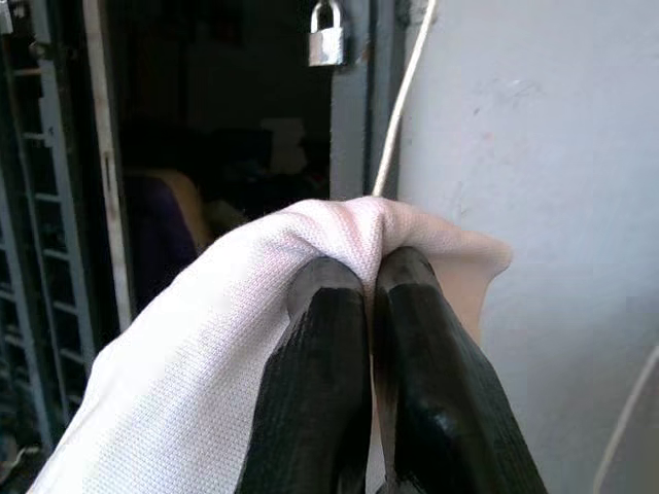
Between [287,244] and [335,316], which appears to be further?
[287,244]

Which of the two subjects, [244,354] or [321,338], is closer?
[321,338]

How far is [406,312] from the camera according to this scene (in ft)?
0.224

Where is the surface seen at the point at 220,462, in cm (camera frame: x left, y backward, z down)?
(2.1, -8.0, 4.2)

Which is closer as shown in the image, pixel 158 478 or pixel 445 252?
pixel 158 478

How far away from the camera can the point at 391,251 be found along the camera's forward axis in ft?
0.300

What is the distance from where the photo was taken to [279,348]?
66 millimetres

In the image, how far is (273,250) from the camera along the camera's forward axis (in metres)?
0.091

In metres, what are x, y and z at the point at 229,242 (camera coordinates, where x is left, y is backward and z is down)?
(0.022, -0.096, 0.000)

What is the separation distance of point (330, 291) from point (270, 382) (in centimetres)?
2.0

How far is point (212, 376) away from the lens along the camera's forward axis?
0.276 ft

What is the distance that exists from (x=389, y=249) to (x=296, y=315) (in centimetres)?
2.7

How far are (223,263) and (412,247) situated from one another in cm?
4.2

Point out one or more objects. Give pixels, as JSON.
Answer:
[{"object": "padlocked metal gate", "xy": [331, 46]}]

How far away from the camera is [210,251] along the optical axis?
0.323 ft

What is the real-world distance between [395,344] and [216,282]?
4.5cm

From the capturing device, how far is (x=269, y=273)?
3.55 inches

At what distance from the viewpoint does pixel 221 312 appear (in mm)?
88
